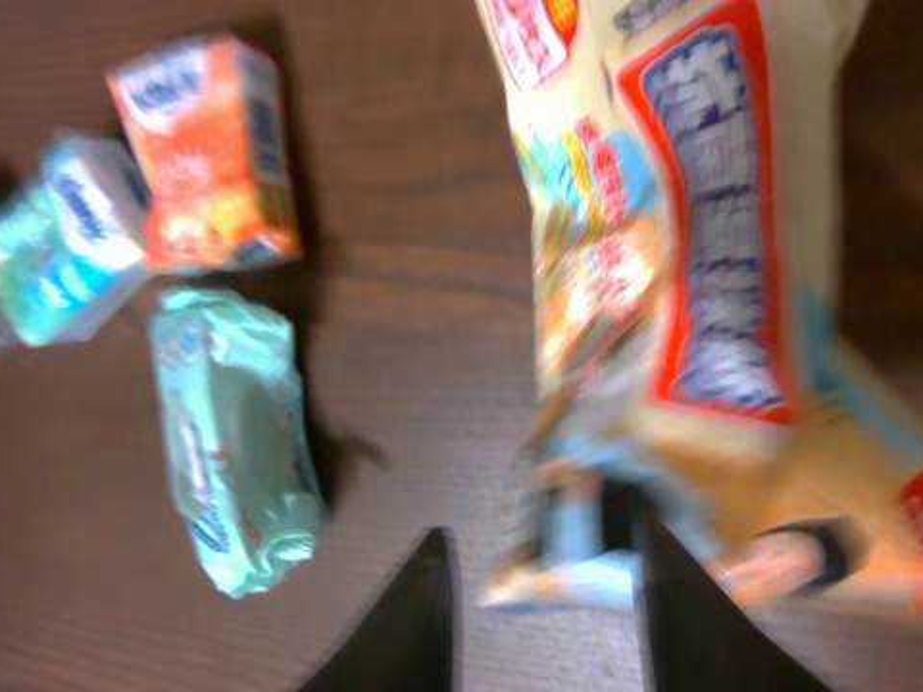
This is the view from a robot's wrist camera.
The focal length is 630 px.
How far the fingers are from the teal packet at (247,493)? 155 mm.
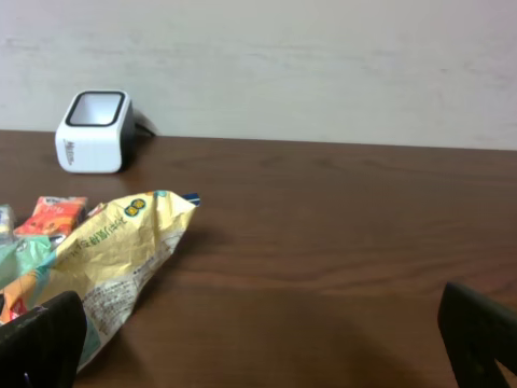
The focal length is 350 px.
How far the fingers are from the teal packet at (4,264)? 274 mm.
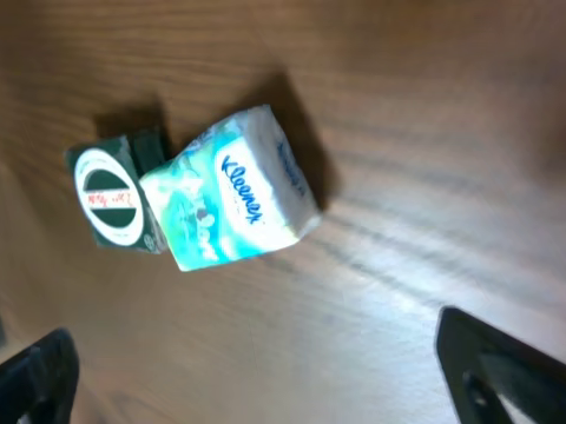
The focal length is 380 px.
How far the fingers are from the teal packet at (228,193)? 69 mm.
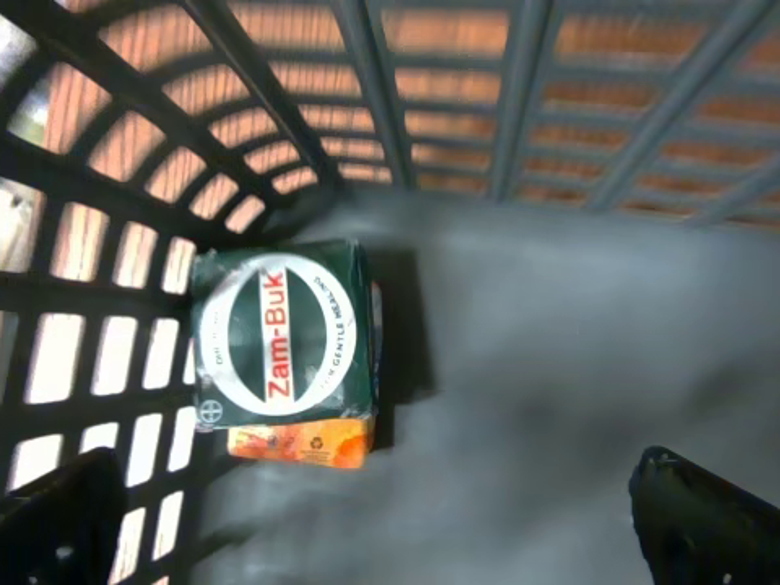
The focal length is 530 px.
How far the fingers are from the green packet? 103 mm.
